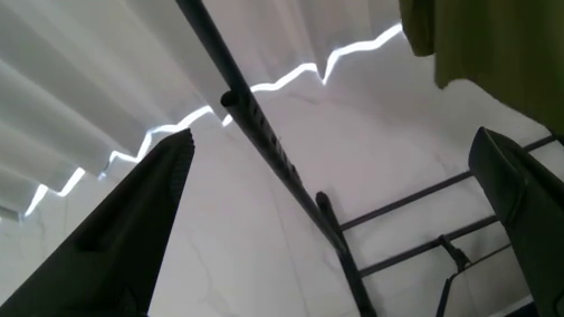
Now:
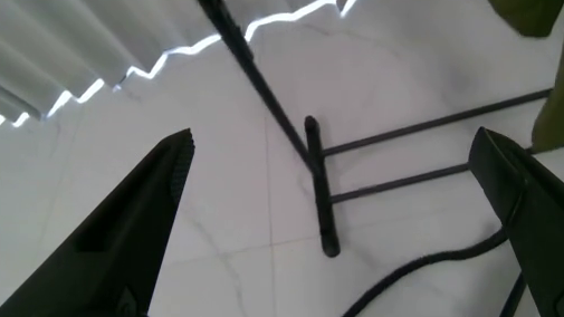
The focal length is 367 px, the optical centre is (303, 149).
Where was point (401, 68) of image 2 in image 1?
[393, 132]
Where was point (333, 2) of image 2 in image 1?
[313, 69]
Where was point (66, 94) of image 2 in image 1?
[42, 189]
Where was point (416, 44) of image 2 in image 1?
[400, 107]
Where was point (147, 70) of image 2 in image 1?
[133, 154]
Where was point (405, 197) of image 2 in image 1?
[426, 261]
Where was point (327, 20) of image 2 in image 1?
[309, 88]
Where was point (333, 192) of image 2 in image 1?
[360, 266]
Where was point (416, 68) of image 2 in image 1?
[406, 132]
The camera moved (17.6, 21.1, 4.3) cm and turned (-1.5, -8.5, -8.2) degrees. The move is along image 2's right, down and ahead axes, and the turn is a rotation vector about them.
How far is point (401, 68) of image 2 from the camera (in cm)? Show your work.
Match in image 1: (393, 132)
Lens distortion: small
With the camera's turn undone = (393, 132) rotated by (1.5, 8.5, 8.2) degrees = (456, 139)
Shift in y = 139 − 68 = 71 px
Pixels from centre = 139 − 149 = -10 px
Depth = (focal length × move down − pixels from centre × move ahead) ÷ shift = (367 × 21.1 − (-10) × 4.3) ÷ 71 = (7743.7 − (-43)) ÷ 71 = 7786.7 ÷ 71 = 109.7 cm
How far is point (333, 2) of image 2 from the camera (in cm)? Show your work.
Match in image 1: (313, 69)
Lens distortion: small
With the camera's turn undone = (313, 69) rotated by (1.5, 8.5, 8.2) degrees = (381, 64)
Shift in y = 64 − 2 = 62 px
Pixels from centre = 64 − 149 = -85 px
Depth = (focal length × move down − pixels from centre × move ahead) ÷ shift = (367 × 21.1 − (-85) × 4.3) ÷ 62 = (7743.7 − (-365.5)) ÷ 62 = 8109.2 ÷ 62 = 130.8 cm
